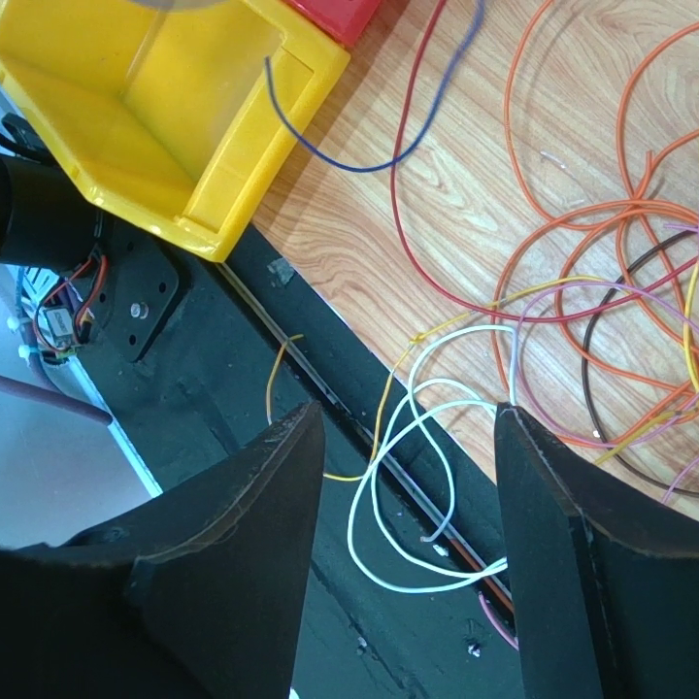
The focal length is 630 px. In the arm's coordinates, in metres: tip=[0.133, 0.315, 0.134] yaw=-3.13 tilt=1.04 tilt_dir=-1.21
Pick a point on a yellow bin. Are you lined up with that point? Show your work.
Yellow bin: pixel (133, 81)
Where the gripper would land, going straight down: (558, 404)
Offset right in the image ≈ -0.263 m
Offset up in the image ≈ 0.200 m
Image right, in the arm's axes = (cos(yaw), sin(yaw)) = (cos(-3.13), sin(-3.13)) = (-1.000, -0.012)
Image up, in the arm's axes = (-sin(yaw), cos(yaw)) = (0.012, -1.000)
Move = offset right × image right + offset up × image up = -0.263 × (-1.000, -0.012) + 0.200 × (0.012, -1.000) = (0.265, -0.197) m
New position = tip + move = (0.133, 0.315) + (0.265, -0.197) = (0.398, 0.118) m
Distance to move = √(0.265² + (-0.197)²) = 0.330 m
Lined up (within 0.02 m)? 0.330 ≥ 0.02, so no
